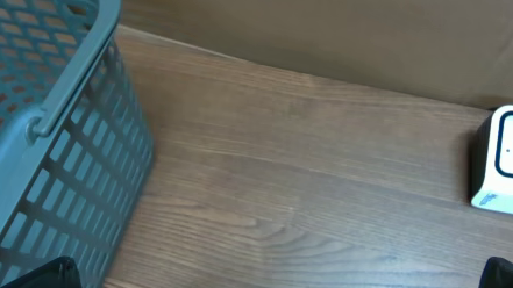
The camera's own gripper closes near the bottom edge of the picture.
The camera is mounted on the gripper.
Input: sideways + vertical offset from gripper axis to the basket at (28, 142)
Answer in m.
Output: It's 0.18 m left and 0.04 m down.
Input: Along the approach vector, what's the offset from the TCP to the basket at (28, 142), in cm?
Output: 17 cm forward.
